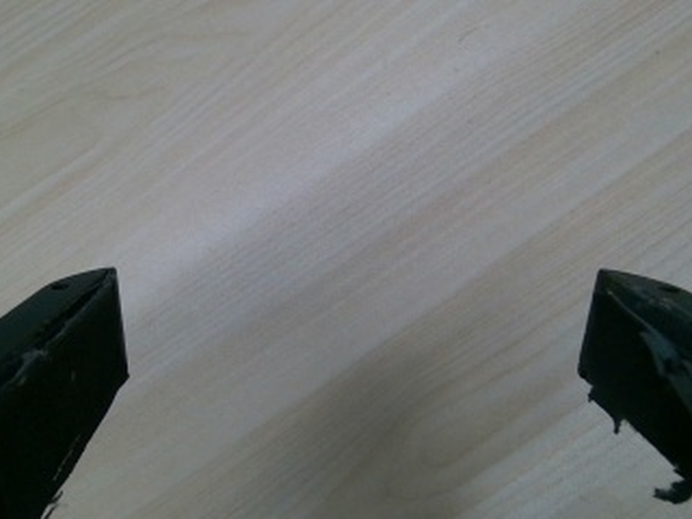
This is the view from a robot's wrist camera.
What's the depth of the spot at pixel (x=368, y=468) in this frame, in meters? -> 0.143 m
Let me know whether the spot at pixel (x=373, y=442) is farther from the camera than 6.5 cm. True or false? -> True
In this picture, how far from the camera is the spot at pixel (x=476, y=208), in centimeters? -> 16.3 cm
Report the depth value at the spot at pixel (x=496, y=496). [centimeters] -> 13.9 cm
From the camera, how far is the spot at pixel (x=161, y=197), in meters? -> 0.172 m
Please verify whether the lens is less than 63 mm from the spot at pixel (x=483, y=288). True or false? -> False
